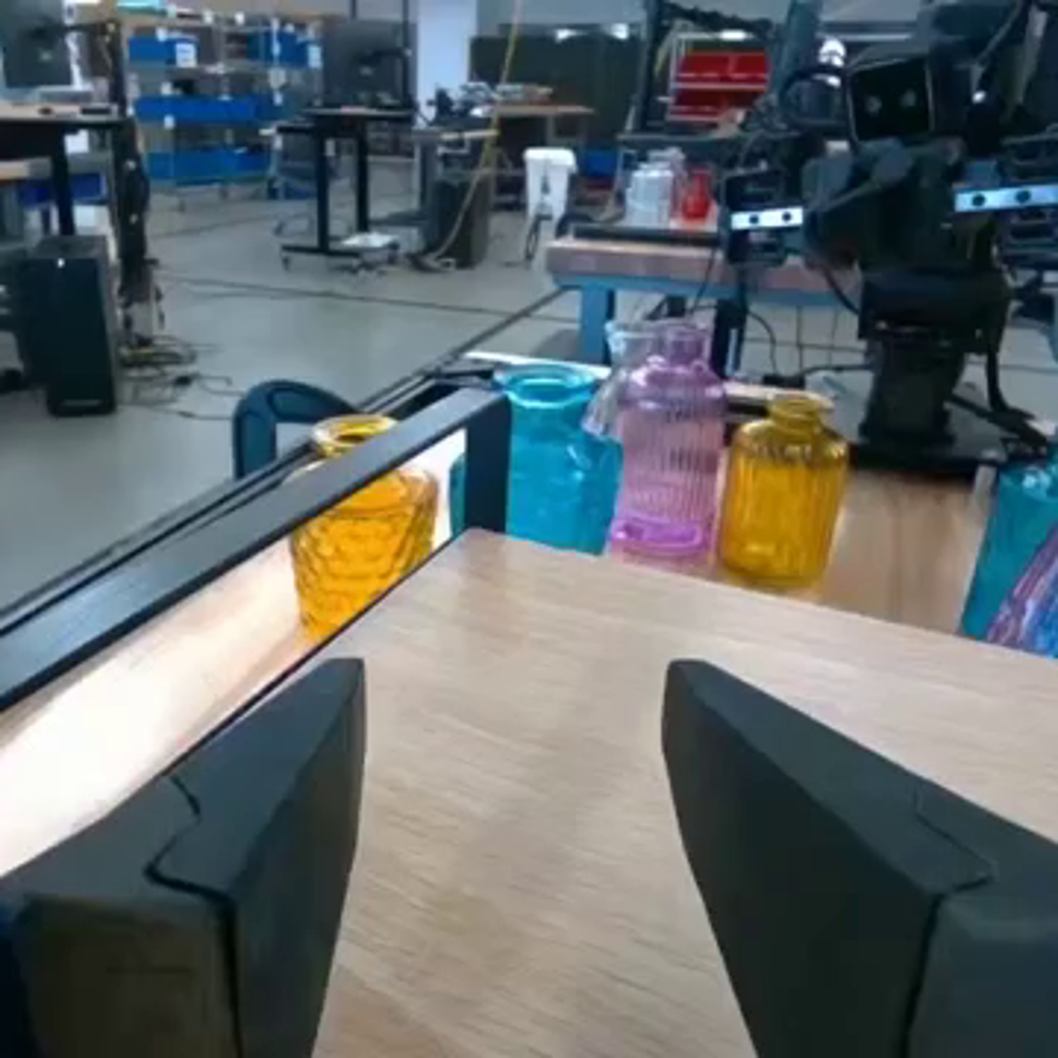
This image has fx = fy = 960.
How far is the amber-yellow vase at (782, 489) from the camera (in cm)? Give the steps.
True size ≈ 6.0 cm
Edge pixels: (728, 482), (841, 498)
Apparent size = √((841 − 728)² + (498 − 482)²) = 114 px
Depth = focal length × true size / apparent size = 960 × 6.0 / 114 = 50.5 cm
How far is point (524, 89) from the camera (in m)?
5.920
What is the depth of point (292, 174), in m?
6.639
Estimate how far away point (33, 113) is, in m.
3.782
